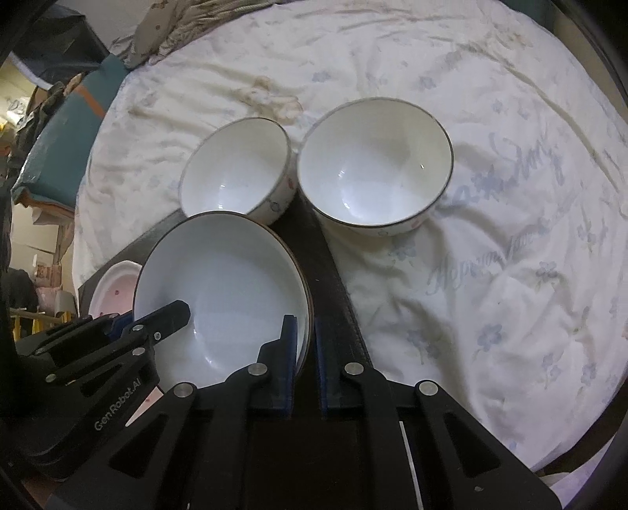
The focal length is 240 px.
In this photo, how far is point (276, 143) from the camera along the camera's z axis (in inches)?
7.85

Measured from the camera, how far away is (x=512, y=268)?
137 mm

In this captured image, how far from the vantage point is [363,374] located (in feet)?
0.24

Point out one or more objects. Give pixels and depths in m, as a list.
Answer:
- plate (224, 283): 0.155 m

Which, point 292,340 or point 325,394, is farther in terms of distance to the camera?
point 292,340

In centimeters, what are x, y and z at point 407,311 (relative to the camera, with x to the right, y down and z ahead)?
(7.5, 3.7, 16.3)

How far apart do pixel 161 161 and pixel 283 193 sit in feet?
0.93

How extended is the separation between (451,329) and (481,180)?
125mm

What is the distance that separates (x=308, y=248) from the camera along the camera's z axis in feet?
0.69

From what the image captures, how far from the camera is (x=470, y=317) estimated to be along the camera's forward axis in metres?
0.14

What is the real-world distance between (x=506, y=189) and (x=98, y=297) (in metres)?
0.47

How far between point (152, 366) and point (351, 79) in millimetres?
328

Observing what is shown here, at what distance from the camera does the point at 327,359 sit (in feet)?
0.28

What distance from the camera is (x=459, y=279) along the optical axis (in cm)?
14.6

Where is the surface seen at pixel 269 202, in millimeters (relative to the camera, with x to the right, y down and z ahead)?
(-25, -43, 171)

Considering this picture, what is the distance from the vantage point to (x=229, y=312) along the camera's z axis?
15.7cm

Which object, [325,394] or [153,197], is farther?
[153,197]

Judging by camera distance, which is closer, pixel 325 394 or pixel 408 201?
pixel 325 394
